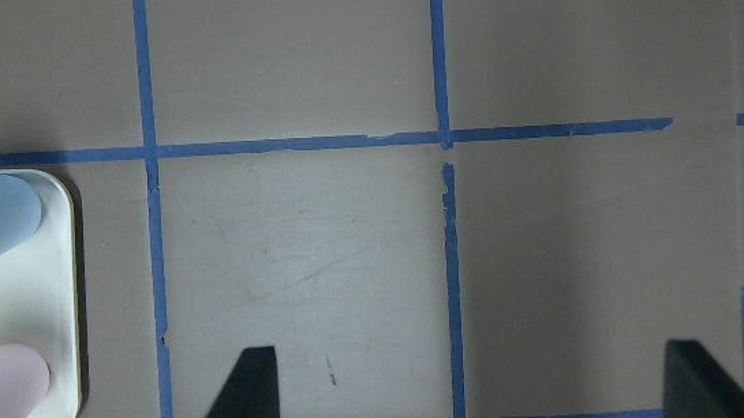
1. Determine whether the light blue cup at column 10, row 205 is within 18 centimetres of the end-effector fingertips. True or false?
False
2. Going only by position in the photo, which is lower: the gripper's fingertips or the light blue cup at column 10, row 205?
The gripper's fingertips
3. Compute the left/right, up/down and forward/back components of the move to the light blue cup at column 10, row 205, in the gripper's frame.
Left by 31.7 centimetres, down by 3.3 centimetres, forward by 30.3 centimetres
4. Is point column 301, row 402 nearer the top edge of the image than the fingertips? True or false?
False
